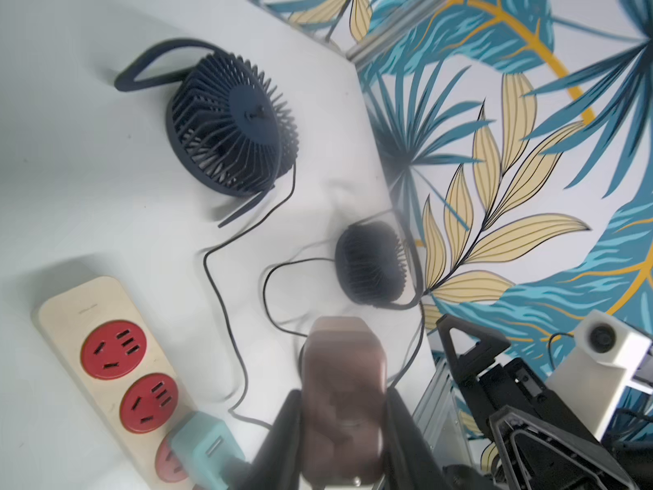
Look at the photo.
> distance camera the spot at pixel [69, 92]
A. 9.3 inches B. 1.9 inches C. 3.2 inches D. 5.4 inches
A
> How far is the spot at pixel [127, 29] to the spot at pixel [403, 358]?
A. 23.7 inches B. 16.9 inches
A
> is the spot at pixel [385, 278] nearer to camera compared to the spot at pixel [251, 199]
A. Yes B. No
B
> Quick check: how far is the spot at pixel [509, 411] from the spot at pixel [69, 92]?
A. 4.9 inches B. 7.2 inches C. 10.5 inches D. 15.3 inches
D
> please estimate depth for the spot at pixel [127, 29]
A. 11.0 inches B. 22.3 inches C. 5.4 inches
A
